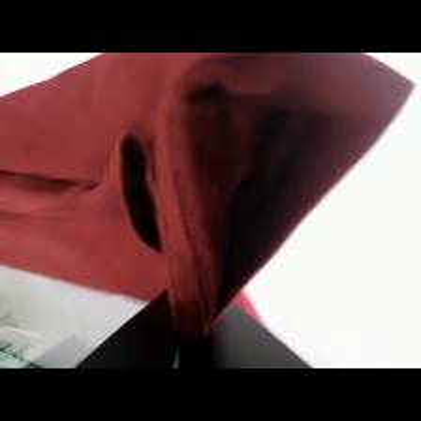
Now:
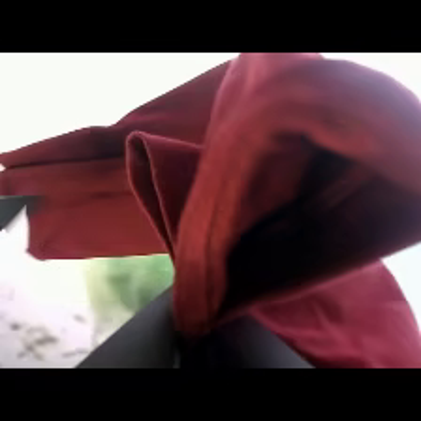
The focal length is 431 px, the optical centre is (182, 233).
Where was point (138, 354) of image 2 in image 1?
on the gripper
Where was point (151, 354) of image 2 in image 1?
on the gripper
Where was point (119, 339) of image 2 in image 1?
on the gripper
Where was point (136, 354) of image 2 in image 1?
on the gripper
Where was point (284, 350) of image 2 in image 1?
on the gripper
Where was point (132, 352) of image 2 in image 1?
on the gripper
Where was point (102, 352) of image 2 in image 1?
on the gripper
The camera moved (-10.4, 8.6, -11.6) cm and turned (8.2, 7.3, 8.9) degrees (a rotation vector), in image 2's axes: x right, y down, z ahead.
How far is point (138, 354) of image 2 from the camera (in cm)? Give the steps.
Same point in image 1: it moves with the camera, so can't triangulate
Estimated depth ≈ 12.8 cm
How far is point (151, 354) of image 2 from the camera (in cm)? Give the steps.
Same point in image 1: it moves with the camera, so can't triangulate
Estimated depth ≈ 12.7 cm
